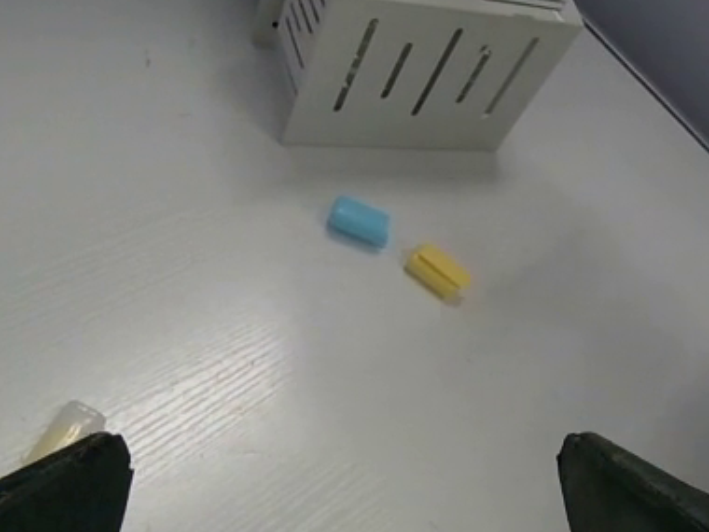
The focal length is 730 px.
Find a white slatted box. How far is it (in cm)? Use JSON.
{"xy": [400, 58], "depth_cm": 48.1}
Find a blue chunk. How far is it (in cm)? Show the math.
Pixel: (359, 221)
Edge pixels: (331, 209), (386, 232)
Size in pixels = √((386 − 331)² + (232 − 209)²) = 60 px
Real size ≈ 4.0 cm
Distance = focal length × real size ÷ size in pixels = 730 × 4.0 ÷ 60 = 48.7 cm
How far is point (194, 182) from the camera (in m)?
0.480
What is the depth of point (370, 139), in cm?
54.4
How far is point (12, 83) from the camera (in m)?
0.466
